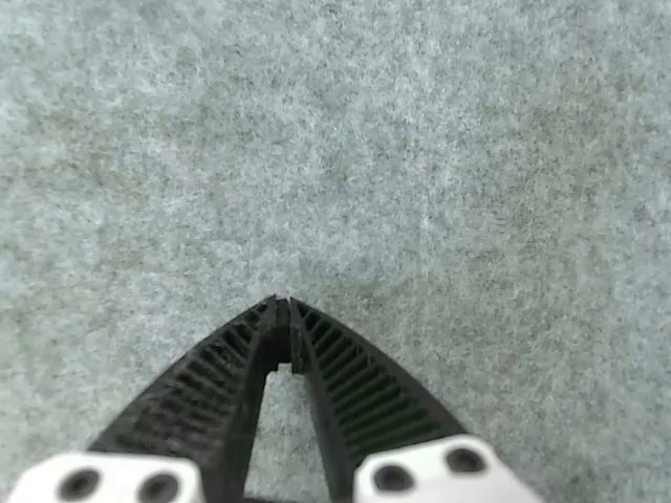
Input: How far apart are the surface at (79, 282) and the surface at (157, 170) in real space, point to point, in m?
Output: 0.048 m
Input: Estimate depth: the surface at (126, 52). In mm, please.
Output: 170 mm
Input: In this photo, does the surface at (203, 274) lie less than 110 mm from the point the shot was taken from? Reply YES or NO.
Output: NO
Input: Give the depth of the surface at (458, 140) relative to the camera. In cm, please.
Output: 17.1 cm
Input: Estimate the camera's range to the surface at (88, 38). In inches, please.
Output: 6.7 in
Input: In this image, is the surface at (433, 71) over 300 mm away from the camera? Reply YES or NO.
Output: NO
